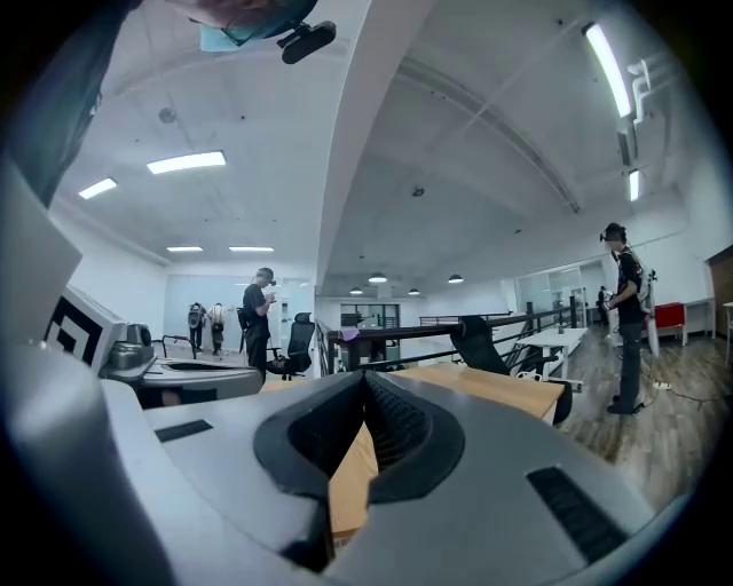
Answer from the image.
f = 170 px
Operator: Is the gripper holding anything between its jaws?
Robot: No, there is nothing between the gripper's jaws.
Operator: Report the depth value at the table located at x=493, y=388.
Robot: approx. 2.1 feet
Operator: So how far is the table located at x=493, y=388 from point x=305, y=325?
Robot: approx. 7.8 feet
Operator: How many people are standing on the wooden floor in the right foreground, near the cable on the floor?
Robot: There is one person standing there.
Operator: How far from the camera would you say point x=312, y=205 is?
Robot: approx. 12.1 feet
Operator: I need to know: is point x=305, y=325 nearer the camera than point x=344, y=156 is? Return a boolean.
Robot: false
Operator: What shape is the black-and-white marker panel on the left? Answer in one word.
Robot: Square
